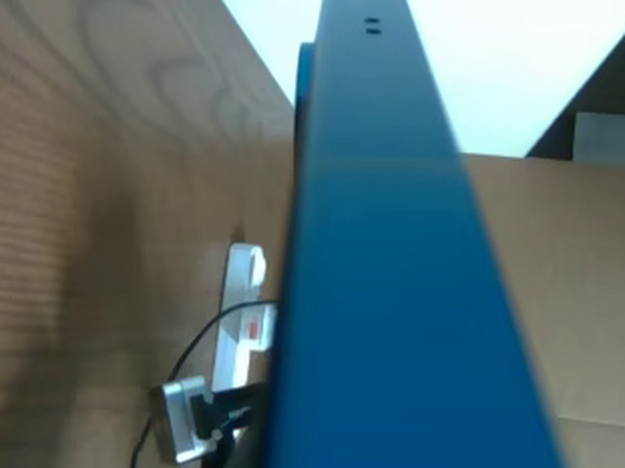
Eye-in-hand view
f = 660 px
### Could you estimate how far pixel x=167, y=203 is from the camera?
approximately 51.9 cm

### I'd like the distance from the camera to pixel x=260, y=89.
approximately 75.0 cm

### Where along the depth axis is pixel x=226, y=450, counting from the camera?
approximately 34.0 cm

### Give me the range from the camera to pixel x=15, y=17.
approximately 30.3 cm

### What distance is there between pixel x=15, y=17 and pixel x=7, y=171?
approximately 7.3 cm

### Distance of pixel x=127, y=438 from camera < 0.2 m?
no

